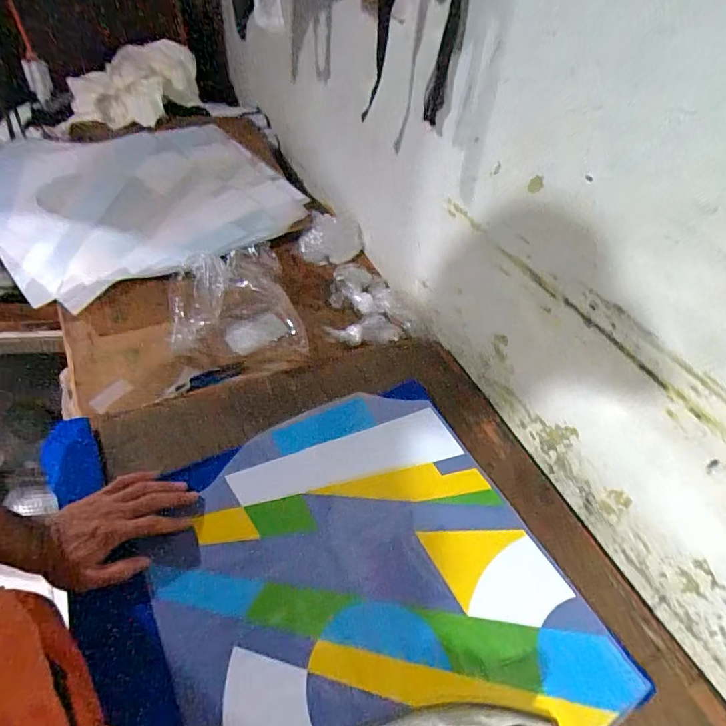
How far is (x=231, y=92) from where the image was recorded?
146.3 centimetres

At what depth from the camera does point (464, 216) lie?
2.315 feet

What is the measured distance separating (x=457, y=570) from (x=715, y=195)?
0.479m

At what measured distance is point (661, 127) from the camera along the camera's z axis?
41.7 cm

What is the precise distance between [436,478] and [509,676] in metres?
0.240

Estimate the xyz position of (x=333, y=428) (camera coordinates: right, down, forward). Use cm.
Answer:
(-4.3, 9.7, 68.2)

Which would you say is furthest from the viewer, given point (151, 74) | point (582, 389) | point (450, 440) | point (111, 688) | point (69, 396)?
point (151, 74)

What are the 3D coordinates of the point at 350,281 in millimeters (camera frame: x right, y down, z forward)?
(-24, -160, 906)

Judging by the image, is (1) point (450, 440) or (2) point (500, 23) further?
(1) point (450, 440)

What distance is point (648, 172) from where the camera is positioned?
0.438m

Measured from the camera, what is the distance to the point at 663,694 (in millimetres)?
505

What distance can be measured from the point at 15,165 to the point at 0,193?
0.394 feet

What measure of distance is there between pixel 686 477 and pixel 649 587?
0.605ft

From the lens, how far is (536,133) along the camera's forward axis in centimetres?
54.8

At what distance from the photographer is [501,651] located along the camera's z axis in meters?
0.510

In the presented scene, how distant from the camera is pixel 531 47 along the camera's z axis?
0.521 m

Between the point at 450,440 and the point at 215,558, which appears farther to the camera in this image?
the point at 450,440

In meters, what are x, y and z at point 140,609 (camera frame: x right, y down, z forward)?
(-0.241, 0.267, 0.496)

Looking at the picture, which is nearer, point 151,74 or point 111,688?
point 111,688

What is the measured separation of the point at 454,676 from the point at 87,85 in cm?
137.7

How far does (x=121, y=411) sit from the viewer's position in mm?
693

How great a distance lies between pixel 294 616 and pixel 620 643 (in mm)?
378

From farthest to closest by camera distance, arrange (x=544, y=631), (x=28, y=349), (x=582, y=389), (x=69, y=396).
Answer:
(x=28, y=349)
(x=69, y=396)
(x=582, y=389)
(x=544, y=631)
